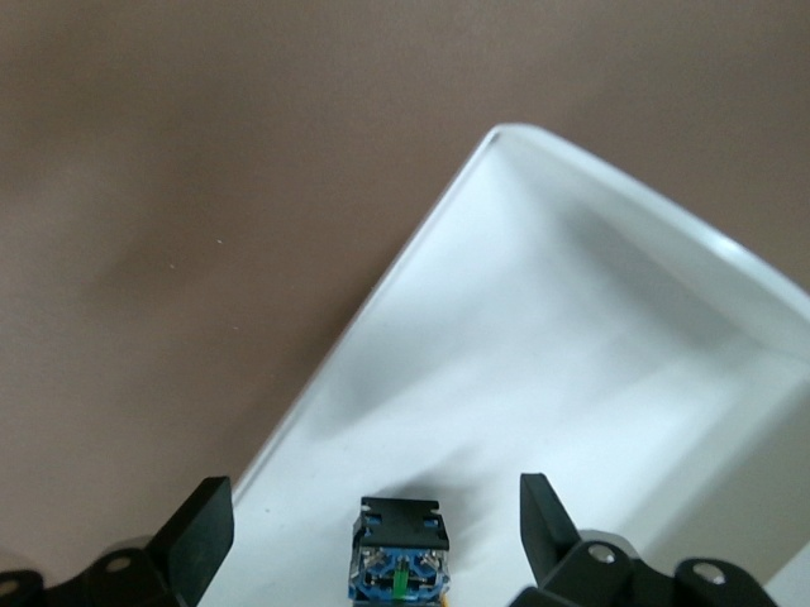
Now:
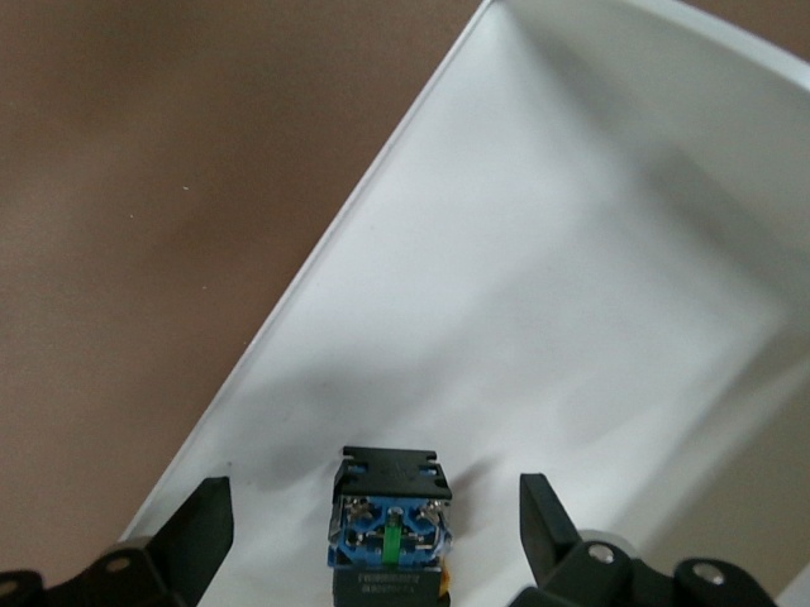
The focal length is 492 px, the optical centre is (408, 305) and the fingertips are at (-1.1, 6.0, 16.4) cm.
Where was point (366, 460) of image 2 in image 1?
[380, 512]
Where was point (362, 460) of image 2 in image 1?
[377, 512]
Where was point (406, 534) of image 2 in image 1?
[412, 576]
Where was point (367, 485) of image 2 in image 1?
[380, 537]
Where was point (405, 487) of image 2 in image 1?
[411, 539]
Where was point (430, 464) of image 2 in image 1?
[433, 515]
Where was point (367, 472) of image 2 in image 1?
[381, 523]
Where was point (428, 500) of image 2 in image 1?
[430, 550]
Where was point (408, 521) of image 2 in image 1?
[413, 566]
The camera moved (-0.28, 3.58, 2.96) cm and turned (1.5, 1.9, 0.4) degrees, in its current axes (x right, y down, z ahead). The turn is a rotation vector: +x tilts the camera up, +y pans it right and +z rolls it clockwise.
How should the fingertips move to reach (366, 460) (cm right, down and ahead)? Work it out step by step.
In image 1: (380, 512)
Lens distortion: small
With the camera's turn undone = (380, 512) rotated by (-1.5, -1.9, -0.4) degrees = (365, 528)
Shift in y = 528 − 460 = 68 px
Pixels from centre = 528 − 305 = 223 px
Depth = (focal length × move down − pixels from centre × move ahead) / shift = (492 × 3.58 − 223 × 2.96) / 68 = (1761.36 − 660.08) / 68 = 1101.28 / 68 = 16.2 cm
Right of the camera = (x − centre x) × depth / focal length = (366 − 408) × 16.2 / 492 = -1.4 cm
Down from the camera = (y − centre y) × depth / focal length = (460 − 305) × 16.2 / 492 = 5.1 cm
From the fingertips = (right, down, depth) − fingertips = (-1.4, 5.1, 16.2) − (-1.1, 6.0, 16.4) = (-0.3, -0.9, -0.2) cm
Between the fingers? yes
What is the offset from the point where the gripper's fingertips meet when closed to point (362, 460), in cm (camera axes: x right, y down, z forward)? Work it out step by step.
In image 1: (377, 512)
Lens distortion: small
With the camera's turn undone = (377, 512) rotated by (-1.5, -1.9, -0.4) degrees = (362, 528)
Shift in y = 528 − 460 = 68 px
Pixels from centre = 528 − 305 = 223 px
Depth = (focal length × move down − pixels from centre × move ahead) / shift = (492 × 3.58 − 223 × 2.96) / 68 = (1761.36 − 660.08) / 68 = 1101.28 / 68 = 16.2 cm
Right of the camera = (x − centre x) × depth / focal length = (362 − 408) × 16.2 / 492 = -1.5 cm
Down from the camera = (y − centre y) × depth / focal length = (460 − 305) × 16.2 / 492 = 5.1 cm
From the fingertips = (right, down, depth) − fingertips = (-1.5, 5.1, 16.2) − (-1.1, 6.0, 16.4) = (-0.4, -0.9, -0.2) cm
Between the fingers? yes
